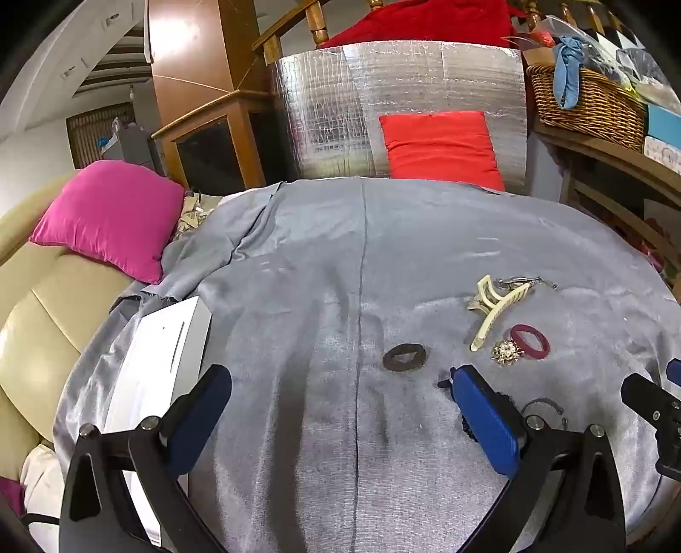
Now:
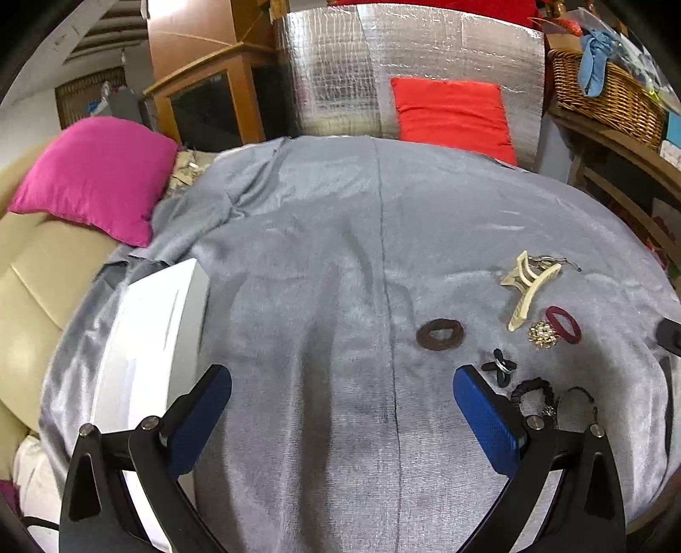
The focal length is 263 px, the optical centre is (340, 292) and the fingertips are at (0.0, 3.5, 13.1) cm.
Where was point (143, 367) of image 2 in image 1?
[151, 387]
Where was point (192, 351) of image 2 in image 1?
[193, 373]
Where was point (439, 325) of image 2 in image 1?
[404, 350]
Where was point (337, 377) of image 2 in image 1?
[310, 394]
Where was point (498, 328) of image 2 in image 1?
[461, 349]
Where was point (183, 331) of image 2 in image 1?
[185, 357]
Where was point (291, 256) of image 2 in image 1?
[281, 294]
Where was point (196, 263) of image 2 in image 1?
[199, 299]
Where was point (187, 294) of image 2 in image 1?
[190, 326]
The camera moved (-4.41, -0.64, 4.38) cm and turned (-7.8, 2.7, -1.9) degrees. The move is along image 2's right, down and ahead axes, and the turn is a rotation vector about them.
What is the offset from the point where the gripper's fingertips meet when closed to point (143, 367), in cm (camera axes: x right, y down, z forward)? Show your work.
Same point in image 1: (151, 387)
Lens distortion: too large to triangulate
Depth by eye ≈ 24.3 cm
Right of the camera ≈ -23.9 cm
Down from the camera ≈ 9.1 cm
Offset = (right, down, depth) − fingertips = (-23.9, 9.1, 24.3) − (0.0, 3.5, 13.1) = (-23.9, 5.6, 11.2) cm
Between the fingers? no
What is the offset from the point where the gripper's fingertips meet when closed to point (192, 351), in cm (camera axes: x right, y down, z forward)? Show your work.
Same point in image 1: (193, 373)
Lens distortion: too large to triangulate
Depth by eye ≈ 24.2 cm
Right of the camera ≈ -15.6 cm
Down from the camera ≈ 6.2 cm
Offset = (right, down, depth) − fingertips = (-15.6, 6.2, 24.2) − (0.0, 3.5, 13.1) = (-15.6, 2.7, 11.1) cm
Between the fingers? no
